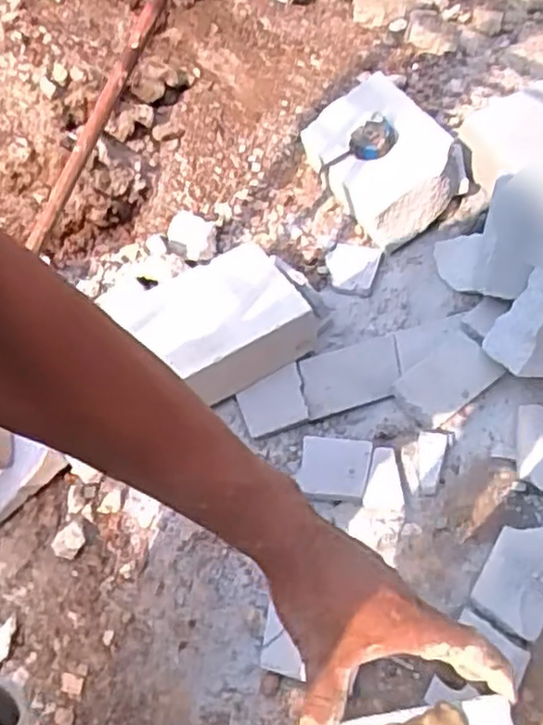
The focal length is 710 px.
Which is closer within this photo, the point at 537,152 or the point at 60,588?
the point at 60,588

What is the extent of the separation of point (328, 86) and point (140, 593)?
1.122 metres

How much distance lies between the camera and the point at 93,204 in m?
1.401

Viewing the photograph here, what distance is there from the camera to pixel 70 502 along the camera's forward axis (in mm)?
1200

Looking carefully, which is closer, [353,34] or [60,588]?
[60,588]

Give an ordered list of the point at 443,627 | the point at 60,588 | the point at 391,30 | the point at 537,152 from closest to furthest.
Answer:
the point at 443,627 → the point at 60,588 → the point at 537,152 → the point at 391,30

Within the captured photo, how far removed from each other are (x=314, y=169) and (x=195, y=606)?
2.880 ft

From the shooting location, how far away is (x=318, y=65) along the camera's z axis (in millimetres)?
1623

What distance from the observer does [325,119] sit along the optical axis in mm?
1417

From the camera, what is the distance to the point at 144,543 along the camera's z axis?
115.8 cm

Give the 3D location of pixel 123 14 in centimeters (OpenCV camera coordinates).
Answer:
(-30.9, -72.8, 146.0)

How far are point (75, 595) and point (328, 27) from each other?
1433 mm

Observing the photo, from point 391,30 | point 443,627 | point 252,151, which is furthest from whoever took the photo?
point 391,30

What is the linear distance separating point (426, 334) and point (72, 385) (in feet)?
3.300

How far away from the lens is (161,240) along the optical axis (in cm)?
143.3

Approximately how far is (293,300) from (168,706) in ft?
2.060

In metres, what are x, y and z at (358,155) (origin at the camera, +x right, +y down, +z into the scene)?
(0.166, -0.392, 1.331)

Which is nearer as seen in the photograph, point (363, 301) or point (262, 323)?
point (262, 323)

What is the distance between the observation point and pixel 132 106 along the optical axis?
4.709 ft

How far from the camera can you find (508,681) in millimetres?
414

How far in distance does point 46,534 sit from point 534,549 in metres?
0.763

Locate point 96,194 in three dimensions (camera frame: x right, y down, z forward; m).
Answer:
(-0.345, -0.330, 1.387)

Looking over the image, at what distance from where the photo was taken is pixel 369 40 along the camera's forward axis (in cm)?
168.9
